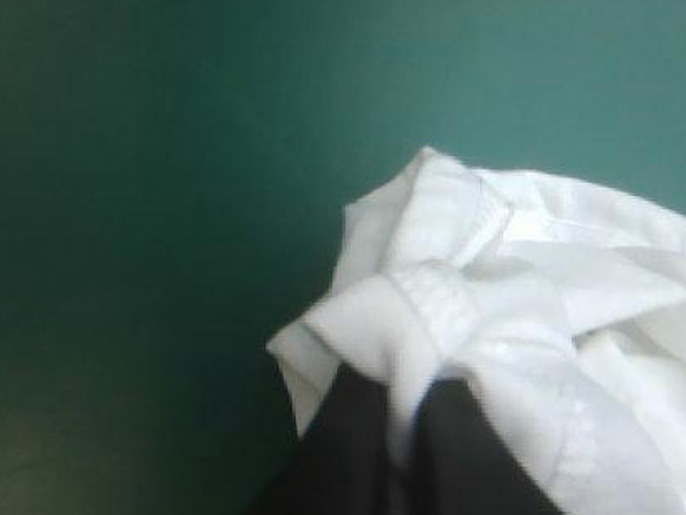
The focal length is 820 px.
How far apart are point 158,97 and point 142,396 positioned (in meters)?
0.08

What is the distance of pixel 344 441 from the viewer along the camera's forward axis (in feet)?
0.31

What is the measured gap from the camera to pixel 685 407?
0.590ft

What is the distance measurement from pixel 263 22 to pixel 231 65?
0.048 feet

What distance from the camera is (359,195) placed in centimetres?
21.4

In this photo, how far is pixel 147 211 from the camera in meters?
0.22

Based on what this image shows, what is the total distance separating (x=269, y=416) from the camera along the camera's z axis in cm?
21.1

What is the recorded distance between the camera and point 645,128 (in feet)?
0.69

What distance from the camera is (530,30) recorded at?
0.21m

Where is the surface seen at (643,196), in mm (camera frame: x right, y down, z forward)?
(78, -16, 209)

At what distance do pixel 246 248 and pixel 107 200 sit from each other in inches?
1.50

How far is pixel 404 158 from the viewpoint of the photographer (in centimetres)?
21.4

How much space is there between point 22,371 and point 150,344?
3.2 centimetres

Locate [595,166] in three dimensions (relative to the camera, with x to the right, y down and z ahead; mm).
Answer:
(66, -24, 211)

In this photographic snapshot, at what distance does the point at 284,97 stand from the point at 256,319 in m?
0.06

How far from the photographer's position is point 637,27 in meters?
0.21

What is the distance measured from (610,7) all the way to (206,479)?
6.35 inches

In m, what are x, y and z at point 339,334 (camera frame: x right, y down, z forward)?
(0.000, 0.011, 0.114)
